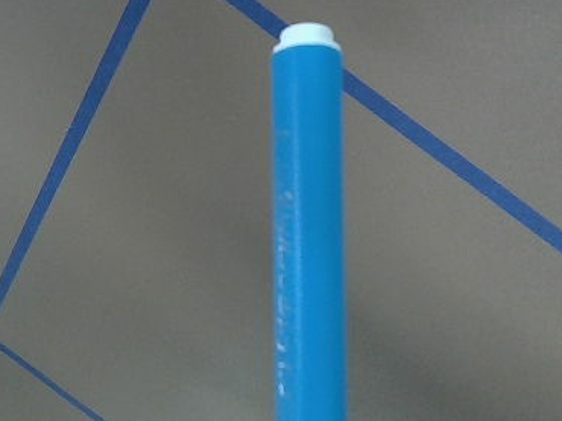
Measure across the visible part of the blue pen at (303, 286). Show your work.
Actual span ≈ 1.4 cm
Edge pixels: (275, 287), (343, 286)
Span in pixels = √((343 − 275)² + (287 − 286)²) = 68 px
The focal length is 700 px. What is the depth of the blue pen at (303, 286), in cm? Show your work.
Depth = focal length × actual span / span in pixels = 700 × 1.4 / 68 = 14.4 cm
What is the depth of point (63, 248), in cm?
50.0
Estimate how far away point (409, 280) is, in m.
0.40
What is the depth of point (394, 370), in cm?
44.0
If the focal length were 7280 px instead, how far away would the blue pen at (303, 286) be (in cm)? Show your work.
Depth = focal length × actual span / span in pixels = 7280 × 1.4 / 68 = 149.9 cm
